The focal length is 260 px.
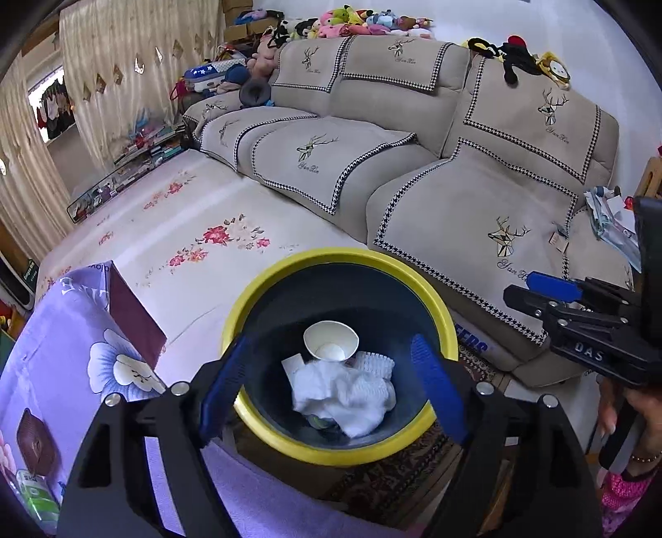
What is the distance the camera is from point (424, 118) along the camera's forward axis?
0.96 metres

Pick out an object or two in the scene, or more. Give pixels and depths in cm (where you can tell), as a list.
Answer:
- big beige sofa (413, 123): 100.0 cm
- trash bin (265, 289): 27.7 cm
- crumpled white tissue (347, 392): 31.7 cm
- white paper cup (331, 341): 36.6 cm
- purple flowered cloth (54, 331)
- white floral cloth (198, 231): 107.6 cm

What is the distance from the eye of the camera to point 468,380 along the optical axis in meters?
0.08

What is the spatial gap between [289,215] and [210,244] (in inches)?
14.45

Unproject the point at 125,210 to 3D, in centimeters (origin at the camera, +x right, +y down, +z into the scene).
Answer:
(-140.3, -43.8, 130.2)

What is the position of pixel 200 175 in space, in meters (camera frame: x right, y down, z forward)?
(-0.844, -0.643, 1.435)

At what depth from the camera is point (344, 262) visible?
30.4 cm

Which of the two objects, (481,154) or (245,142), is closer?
(481,154)

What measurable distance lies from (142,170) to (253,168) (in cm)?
128.6

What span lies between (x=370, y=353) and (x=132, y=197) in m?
1.93

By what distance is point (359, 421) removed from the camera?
0.991 feet

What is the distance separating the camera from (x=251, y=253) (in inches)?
37.91

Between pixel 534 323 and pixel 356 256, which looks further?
pixel 534 323

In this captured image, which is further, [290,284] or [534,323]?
[534,323]

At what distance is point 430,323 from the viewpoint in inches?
10.35

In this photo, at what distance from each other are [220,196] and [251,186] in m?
0.18

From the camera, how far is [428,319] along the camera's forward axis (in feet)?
0.87

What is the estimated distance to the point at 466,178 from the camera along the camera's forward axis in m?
0.76
